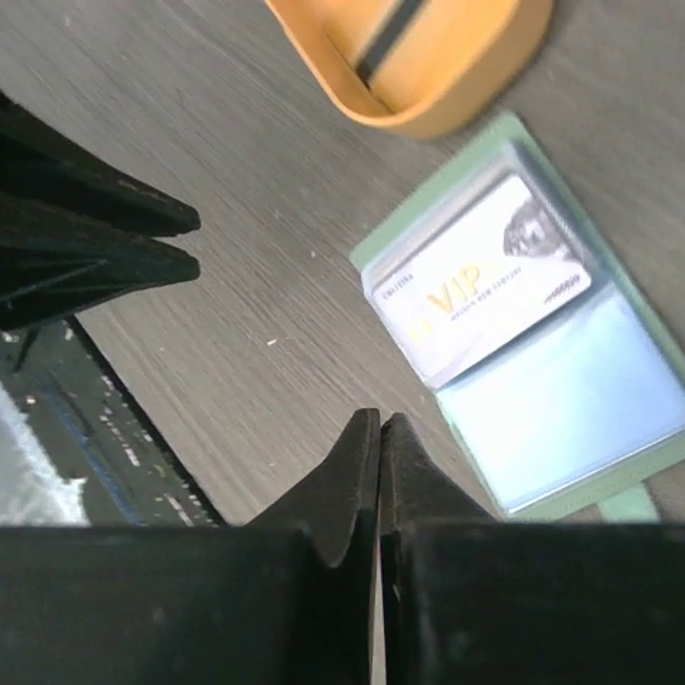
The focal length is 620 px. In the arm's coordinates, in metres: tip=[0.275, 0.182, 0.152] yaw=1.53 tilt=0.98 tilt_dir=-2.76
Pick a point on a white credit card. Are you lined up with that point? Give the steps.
White credit card: at (497, 271)
Spot straight below the gripper: (541, 389)
Offset right in the image: about -0.014 m
Offset up in the image: about 0.049 m
Image right, in the arm's axes = (cos(yaw), sin(yaw)) = (cos(1.53), sin(1.53)) = (0.041, 0.999)
Image up, in the arm's axes = (-sin(yaw), cos(yaw)) = (-0.999, 0.041)
Move = offset right * image right + offset up * image up = -0.014 * (0.041, 0.999) + 0.049 * (-0.999, 0.041) = (-0.050, -0.012) m
Goal = tip + move = (0.275, 0.182) + (-0.050, -0.012) = (0.225, 0.170) m
Length of the move = sqrt((-0.050)^2 + (-0.012)^2) = 0.051 m
Lined up (within 0.02 m)? 0.051 >= 0.02, so no
